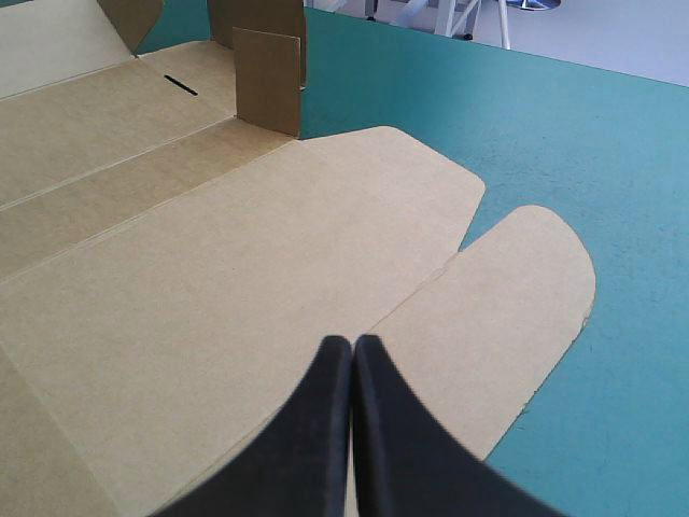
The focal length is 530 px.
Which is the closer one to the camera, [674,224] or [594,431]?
[594,431]

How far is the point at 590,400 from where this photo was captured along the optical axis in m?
0.317

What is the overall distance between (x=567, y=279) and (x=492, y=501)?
0.361 m

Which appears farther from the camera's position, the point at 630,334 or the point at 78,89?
the point at 78,89

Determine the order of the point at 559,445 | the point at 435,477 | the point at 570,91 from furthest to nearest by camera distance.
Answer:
the point at 570,91, the point at 559,445, the point at 435,477

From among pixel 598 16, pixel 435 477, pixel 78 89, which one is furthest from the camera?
pixel 598 16

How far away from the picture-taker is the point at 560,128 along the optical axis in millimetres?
565

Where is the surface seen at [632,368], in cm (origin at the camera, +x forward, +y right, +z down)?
(33.6, 18.1, 8.5)

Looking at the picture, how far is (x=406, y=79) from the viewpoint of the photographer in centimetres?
63.4

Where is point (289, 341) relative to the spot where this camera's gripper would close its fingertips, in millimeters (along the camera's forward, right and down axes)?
(206, -35, 35)

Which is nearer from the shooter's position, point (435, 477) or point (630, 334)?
point (435, 477)

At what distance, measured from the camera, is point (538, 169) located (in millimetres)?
503

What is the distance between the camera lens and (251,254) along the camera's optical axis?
15.07 inches

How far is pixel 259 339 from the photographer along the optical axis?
0.328 metres

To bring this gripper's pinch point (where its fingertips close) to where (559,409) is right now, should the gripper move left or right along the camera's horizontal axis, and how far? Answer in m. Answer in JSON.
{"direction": "right", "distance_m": 0.123}

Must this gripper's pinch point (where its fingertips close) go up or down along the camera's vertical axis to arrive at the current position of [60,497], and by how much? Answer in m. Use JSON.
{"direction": "down", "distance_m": 0.092}

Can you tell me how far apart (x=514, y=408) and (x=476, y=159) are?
26.5cm

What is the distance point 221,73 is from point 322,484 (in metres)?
0.589

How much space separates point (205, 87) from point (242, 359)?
35.7 cm

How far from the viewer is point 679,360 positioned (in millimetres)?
344

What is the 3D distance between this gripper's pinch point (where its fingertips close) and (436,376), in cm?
21.0

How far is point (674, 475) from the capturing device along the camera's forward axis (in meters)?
0.285

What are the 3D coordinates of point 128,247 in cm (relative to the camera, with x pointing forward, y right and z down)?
(38.0, -15.3, 1.0)

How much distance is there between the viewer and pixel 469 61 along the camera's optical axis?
2.244 ft

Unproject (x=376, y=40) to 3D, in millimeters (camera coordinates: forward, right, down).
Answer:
(717, 44, -259)

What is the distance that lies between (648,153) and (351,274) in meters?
0.358

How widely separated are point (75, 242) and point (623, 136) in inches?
20.75
